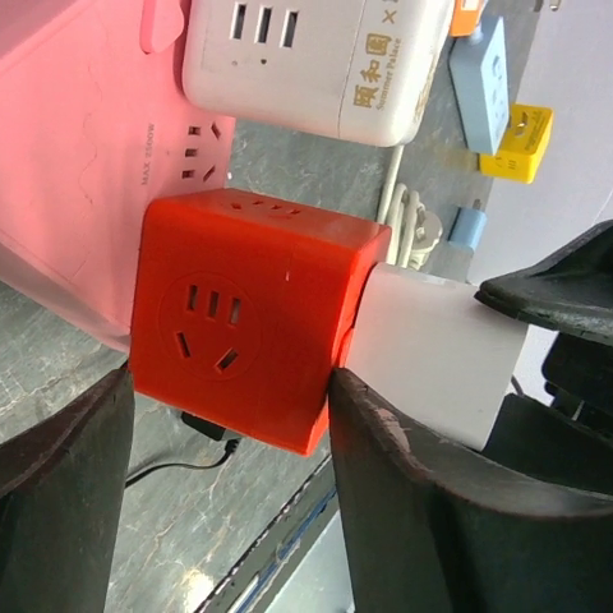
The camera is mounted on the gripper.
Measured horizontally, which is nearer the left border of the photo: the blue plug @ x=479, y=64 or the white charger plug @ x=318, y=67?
the white charger plug
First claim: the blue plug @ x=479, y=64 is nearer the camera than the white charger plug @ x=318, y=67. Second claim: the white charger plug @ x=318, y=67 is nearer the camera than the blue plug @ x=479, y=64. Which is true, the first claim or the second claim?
the second claim
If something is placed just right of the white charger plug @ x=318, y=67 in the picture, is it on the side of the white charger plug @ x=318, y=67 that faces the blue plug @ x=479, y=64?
yes
